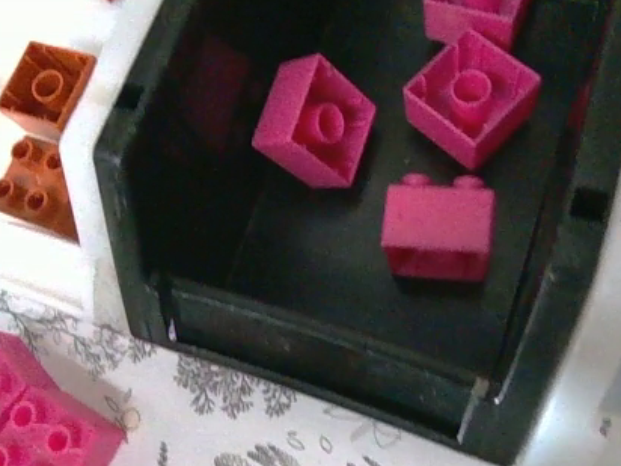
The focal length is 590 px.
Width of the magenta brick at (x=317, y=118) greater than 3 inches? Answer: No
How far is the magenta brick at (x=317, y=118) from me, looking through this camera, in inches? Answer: Approximately 7.5 inches
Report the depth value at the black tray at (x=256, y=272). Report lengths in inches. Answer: Approximately 8.3 inches
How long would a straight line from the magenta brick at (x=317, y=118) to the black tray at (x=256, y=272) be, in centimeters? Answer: Approximately 5.8 centimeters
